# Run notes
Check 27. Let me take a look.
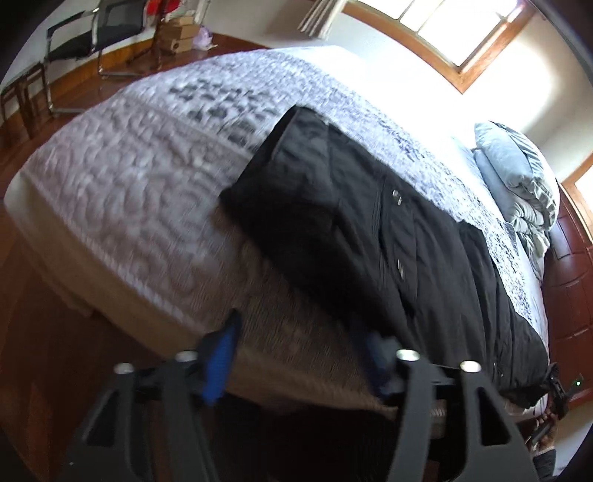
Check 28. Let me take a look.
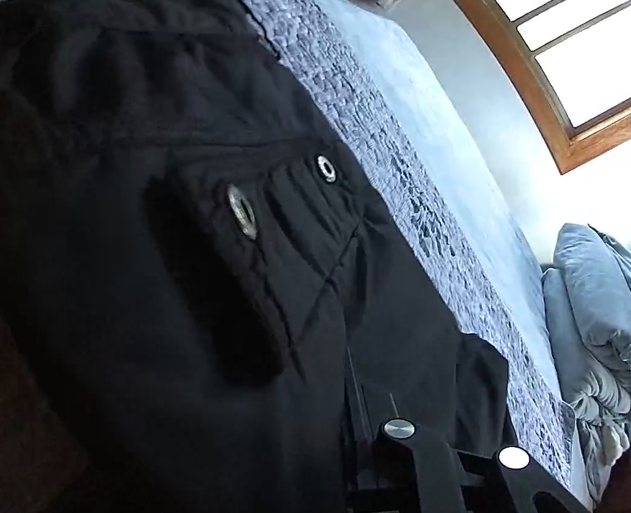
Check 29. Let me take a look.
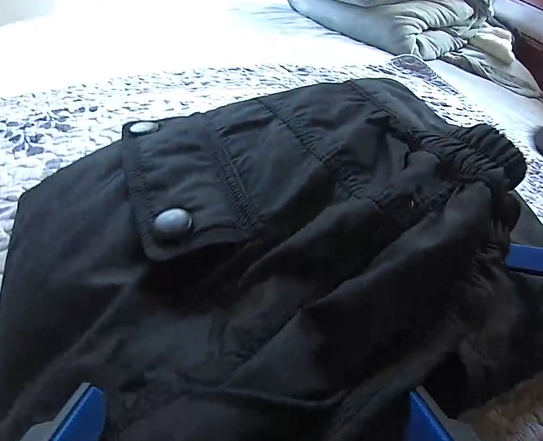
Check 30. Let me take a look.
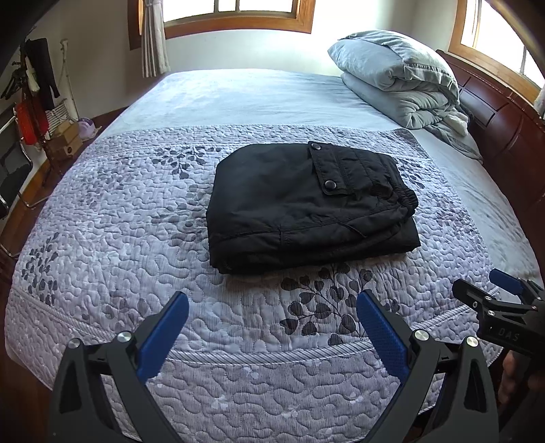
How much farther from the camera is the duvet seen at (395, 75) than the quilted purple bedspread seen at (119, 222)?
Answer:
Approx. 0.290 metres.
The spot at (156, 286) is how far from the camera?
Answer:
Approx. 0.272 metres.
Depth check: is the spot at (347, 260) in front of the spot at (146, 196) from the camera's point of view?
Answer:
Yes.
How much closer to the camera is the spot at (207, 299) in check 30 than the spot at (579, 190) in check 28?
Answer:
1.516 metres.
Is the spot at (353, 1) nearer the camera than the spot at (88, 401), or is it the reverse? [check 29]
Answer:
The spot at (88, 401).
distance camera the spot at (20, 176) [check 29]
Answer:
Approx. 0.315 metres.
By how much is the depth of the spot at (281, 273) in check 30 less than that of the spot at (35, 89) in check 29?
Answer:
0.248 metres.
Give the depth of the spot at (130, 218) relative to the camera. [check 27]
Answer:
Approx. 0.147 metres.
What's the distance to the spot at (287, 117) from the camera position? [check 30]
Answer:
Approx. 0.682 metres.
